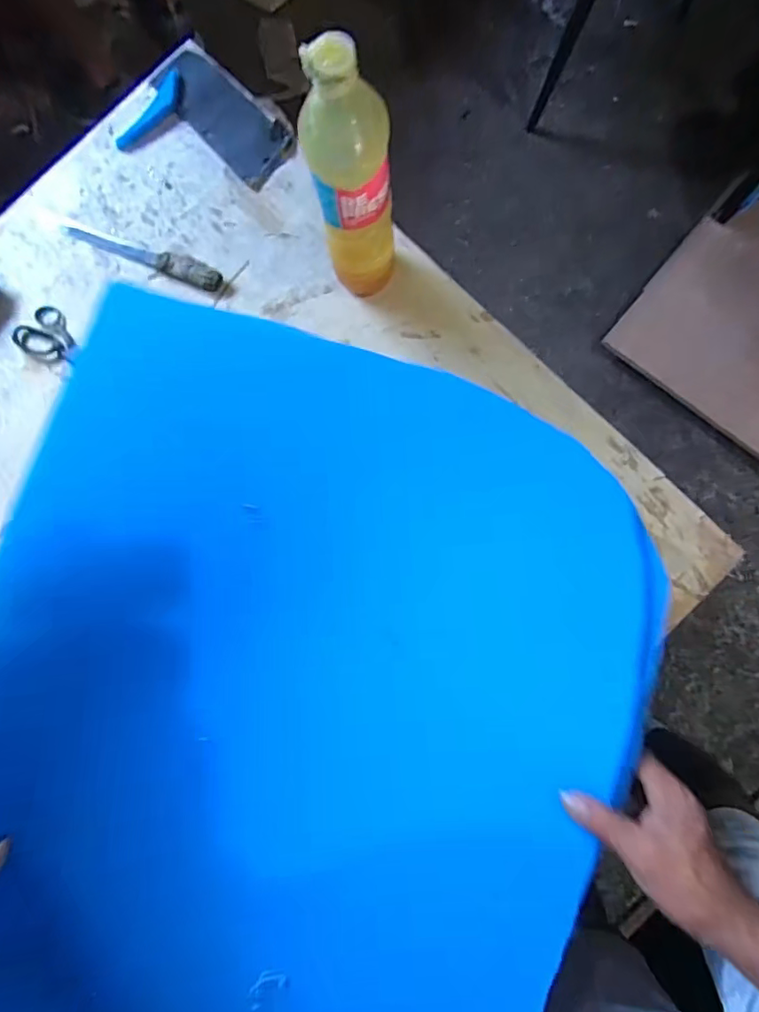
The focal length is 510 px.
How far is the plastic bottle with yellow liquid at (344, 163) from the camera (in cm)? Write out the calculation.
Edge pixels: (341, 31), (348, 291)
Real size parallel to the image plane: about 25.3 cm
Size in pixels = sqrt((348 - 341)^2 + (291 - 31)^2) = 260 px
Distance from the camera = focal length * real size / size in pixels = 510 * 25.3 / 260 = 49.6 cm
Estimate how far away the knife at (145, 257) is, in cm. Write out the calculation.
Edge pixels: (65, 223), (224, 284)
Real size parallel to the image plane: about 22.0 cm
Size in pixels = sqrt((224 - 65)^2 + (284 - 223)^2) = 170 px
Distance from the camera = focal length * real size / size in pixels = 510 * 22.0 / 170 = 66.0 cm
